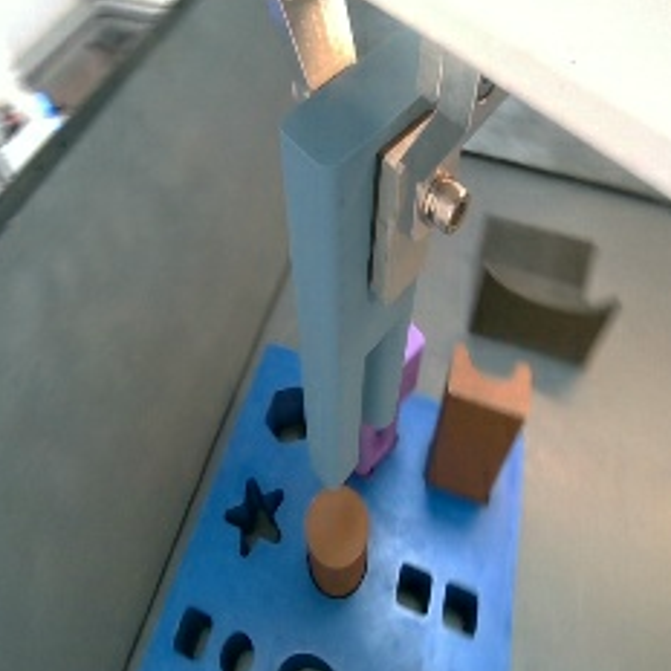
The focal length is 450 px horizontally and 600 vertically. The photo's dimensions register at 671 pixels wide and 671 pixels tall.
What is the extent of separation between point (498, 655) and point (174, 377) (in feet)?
0.99

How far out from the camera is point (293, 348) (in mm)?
475

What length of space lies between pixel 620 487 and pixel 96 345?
1.493 feet

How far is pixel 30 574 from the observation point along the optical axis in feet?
1.00

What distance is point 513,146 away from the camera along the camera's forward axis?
23.33 inches

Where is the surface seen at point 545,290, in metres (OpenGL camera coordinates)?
(0.231, 0.037, -0.496)

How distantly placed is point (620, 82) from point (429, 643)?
29.7 centimetres

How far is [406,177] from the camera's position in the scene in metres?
0.12

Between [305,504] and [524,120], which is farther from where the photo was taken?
[524,120]

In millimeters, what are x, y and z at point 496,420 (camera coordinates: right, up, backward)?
(97, -39, -273)

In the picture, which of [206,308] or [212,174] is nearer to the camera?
[206,308]

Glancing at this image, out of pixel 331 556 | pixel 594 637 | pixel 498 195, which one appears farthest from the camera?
pixel 498 195

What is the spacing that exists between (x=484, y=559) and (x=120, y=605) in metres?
0.27

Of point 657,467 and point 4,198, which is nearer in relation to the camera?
point 4,198

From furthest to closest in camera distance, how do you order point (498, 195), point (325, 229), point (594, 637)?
point (498, 195) → point (594, 637) → point (325, 229)

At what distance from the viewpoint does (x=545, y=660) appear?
33.7 centimetres

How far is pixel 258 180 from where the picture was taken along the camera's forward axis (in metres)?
0.51

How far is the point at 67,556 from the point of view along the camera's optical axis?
0.32 m

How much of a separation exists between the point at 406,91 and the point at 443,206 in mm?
29

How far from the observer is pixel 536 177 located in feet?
1.95

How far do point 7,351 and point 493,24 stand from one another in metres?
0.35

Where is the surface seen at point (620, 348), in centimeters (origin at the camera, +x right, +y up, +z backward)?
(29.6, -1.0, -46.7)

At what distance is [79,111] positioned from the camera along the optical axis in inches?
15.97
